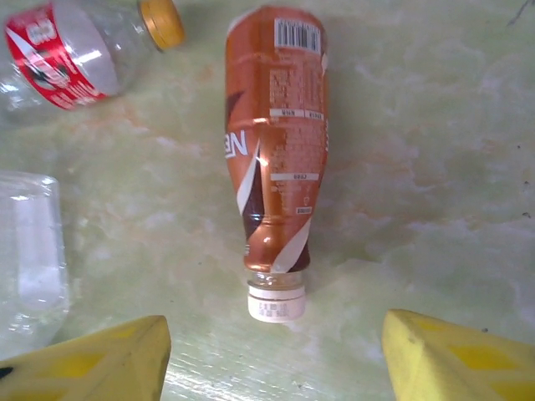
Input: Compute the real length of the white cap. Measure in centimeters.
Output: 3.0
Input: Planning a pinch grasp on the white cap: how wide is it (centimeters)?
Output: 1.7
